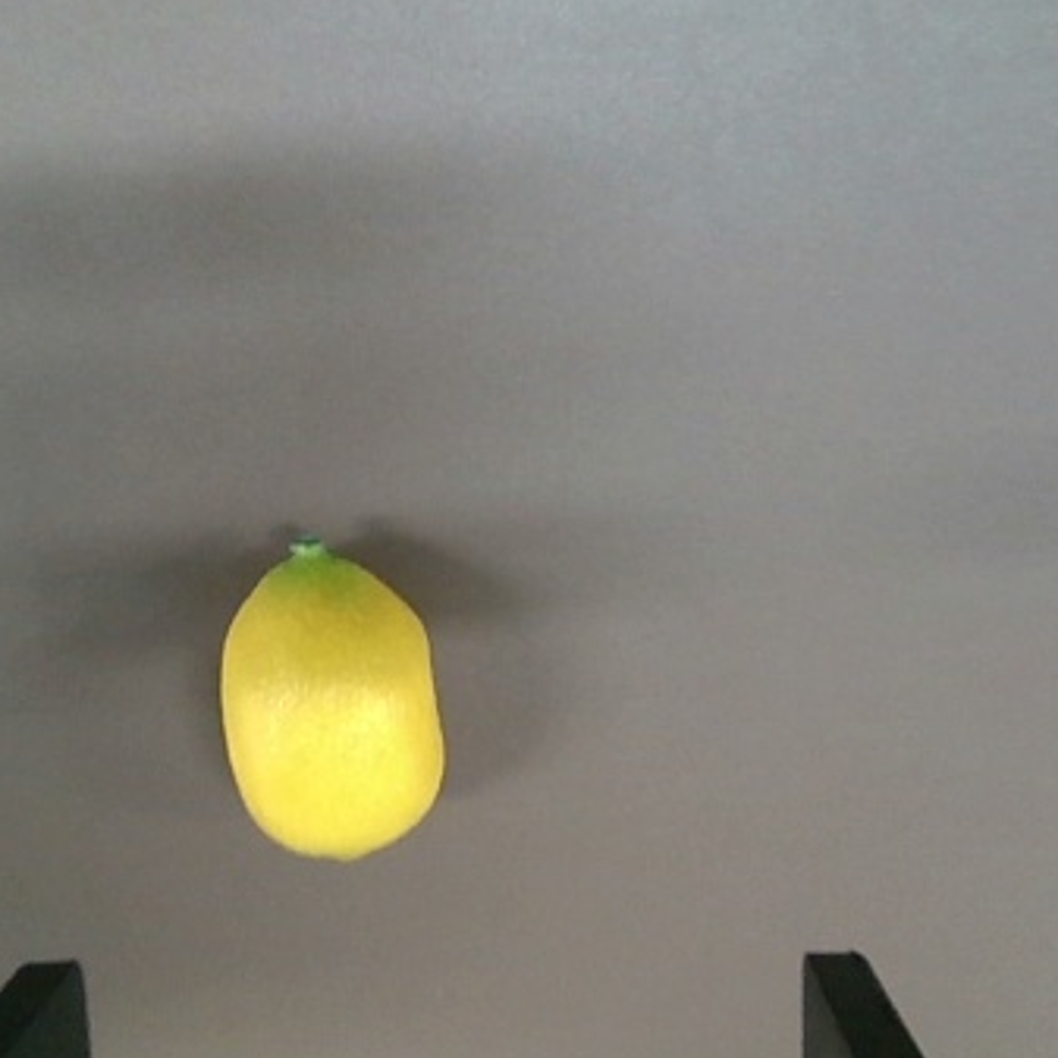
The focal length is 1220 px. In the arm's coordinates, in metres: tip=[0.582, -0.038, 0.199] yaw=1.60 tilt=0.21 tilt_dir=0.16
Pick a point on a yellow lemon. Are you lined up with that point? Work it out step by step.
Yellow lemon: at (337, 707)
Spot straight below the gripper: (463, 510)
Error right in the picture ≈ -0.033 m
Error up in the picture ≈ -0.034 m
Picture right, in the arm's axes = (cos(yaw), sin(yaw)) = (cos(1.60), sin(1.60)) = (-0.029, 1.000)
Picture up, in the arm's axes = (-sin(yaw), cos(yaw)) = (-1.000, -0.029)
Move = error right * picture right + error up * picture up = -0.033 * (-0.029, 1.000) + (-0.034) * (-1.000, -0.029) = (0.035, -0.032) m
Target = tip + move = (0.582, -0.038) + (0.035, -0.032) = (0.617, -0.070) m
Distance to move = sqrt(0.035^2 + (-0.032)^2) = 0.047 m
Lined up (within 0.02 m)? 0.047 >= 0.02, so no
